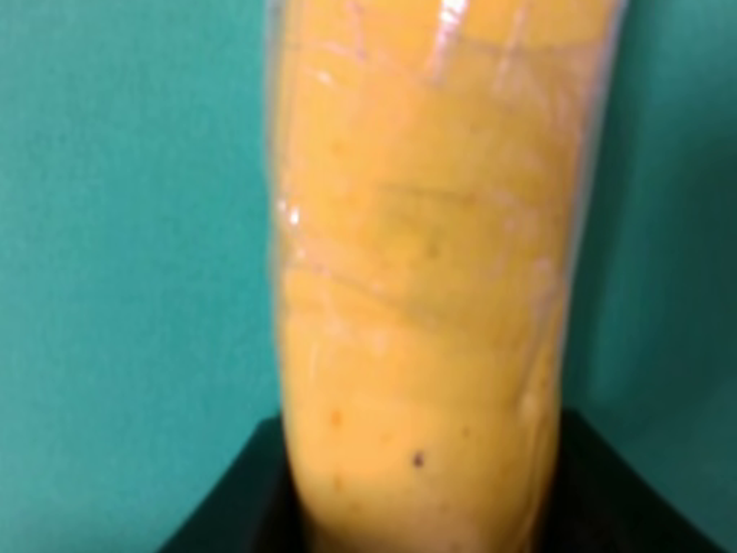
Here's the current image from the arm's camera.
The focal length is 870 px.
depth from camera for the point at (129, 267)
Roughly 5.3 inches.
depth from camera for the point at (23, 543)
Roughly 5.9 inches.
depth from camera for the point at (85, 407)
Roughly 5.6 inches.
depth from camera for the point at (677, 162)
Roughly 4.9 inches.
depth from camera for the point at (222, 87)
Roughly 4.8 inches.
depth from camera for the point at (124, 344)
Roughly 5.5 inches.
